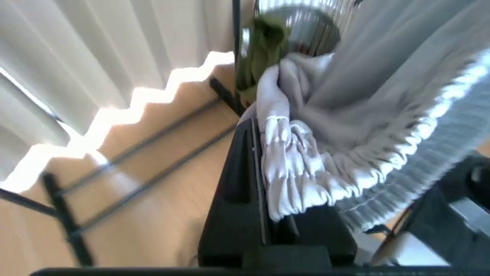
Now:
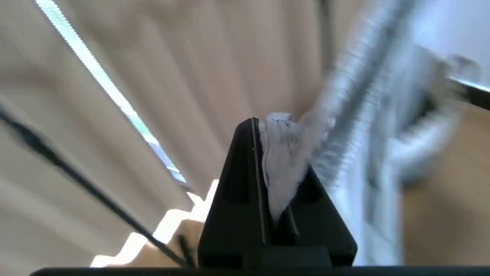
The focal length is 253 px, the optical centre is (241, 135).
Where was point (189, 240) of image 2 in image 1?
[60, 178]
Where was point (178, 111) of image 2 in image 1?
out of view
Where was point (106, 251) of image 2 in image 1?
out of view
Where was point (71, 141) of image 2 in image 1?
out of view
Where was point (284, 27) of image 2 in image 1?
out of view
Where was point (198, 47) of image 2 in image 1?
out of view
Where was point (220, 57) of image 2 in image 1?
out of view
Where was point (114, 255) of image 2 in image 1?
out of view
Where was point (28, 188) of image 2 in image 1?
out of view
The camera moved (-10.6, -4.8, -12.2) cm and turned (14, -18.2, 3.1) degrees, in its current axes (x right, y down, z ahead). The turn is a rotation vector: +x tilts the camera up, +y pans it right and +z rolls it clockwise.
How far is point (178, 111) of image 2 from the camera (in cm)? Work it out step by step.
Match in image 1: out of view, so can't triangulate
Depth ≈ 89.2 cm
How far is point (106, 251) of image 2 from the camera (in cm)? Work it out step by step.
Match in image 1: out of view, so can't triangulate
Depth ≈ 108.2 cm
